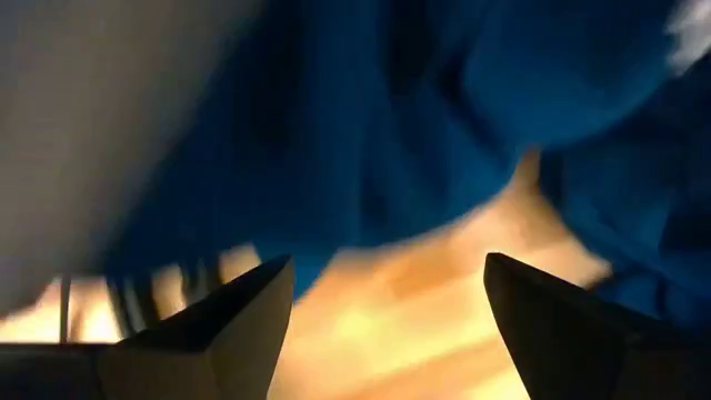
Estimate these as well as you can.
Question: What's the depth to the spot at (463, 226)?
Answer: About 25 cm from the camera.

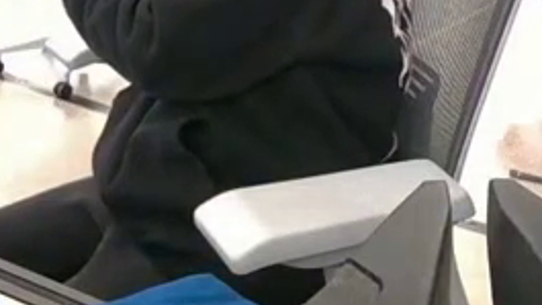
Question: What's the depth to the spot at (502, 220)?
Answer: About 9 cm from the camera.

